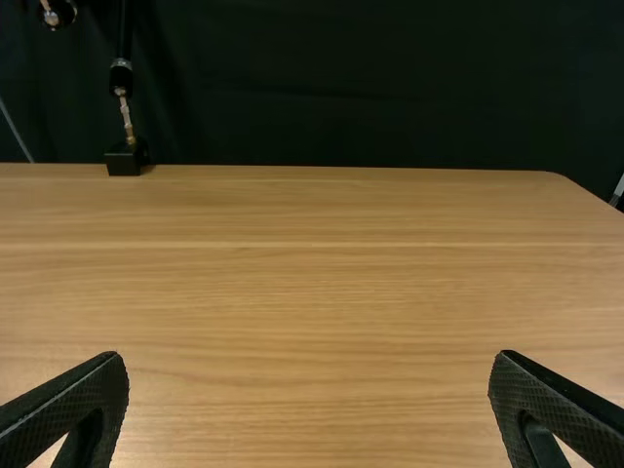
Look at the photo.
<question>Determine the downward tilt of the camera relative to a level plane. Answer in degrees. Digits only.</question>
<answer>32</answer>
